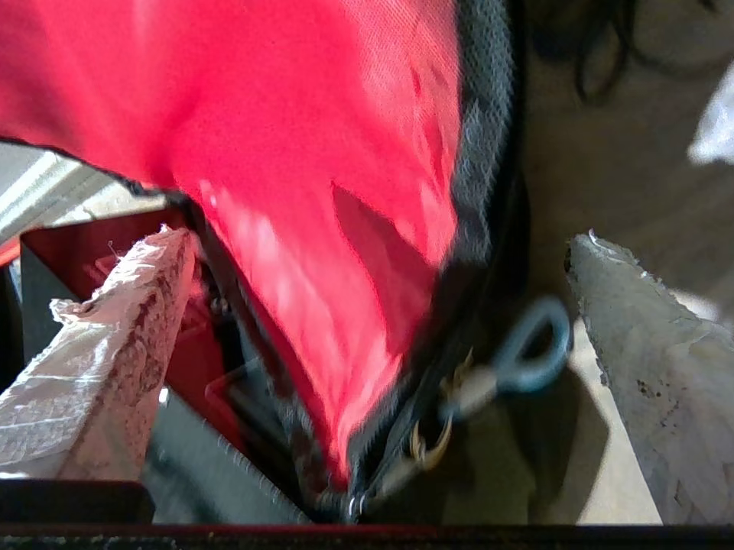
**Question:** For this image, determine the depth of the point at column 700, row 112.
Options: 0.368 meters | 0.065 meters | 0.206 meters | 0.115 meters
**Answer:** 0.206 meters

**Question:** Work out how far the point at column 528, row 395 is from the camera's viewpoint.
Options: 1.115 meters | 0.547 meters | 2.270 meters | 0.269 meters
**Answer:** 0.269 meters

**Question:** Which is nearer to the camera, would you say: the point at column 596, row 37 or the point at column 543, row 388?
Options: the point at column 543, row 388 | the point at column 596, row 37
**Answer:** the point at column 596, row 37

